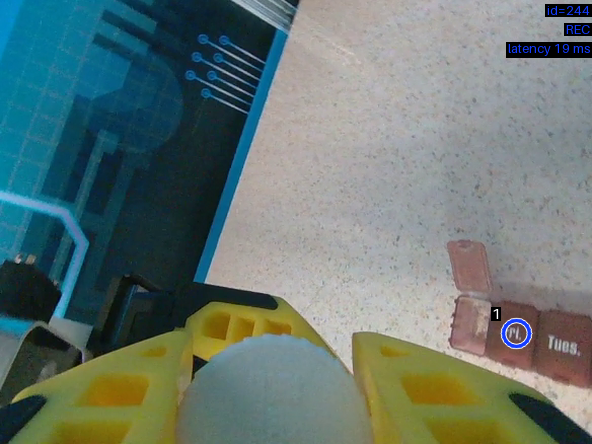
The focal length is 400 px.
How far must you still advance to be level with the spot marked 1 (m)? 0.118 metres.
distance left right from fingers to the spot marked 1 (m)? Right by 0.154 metres.
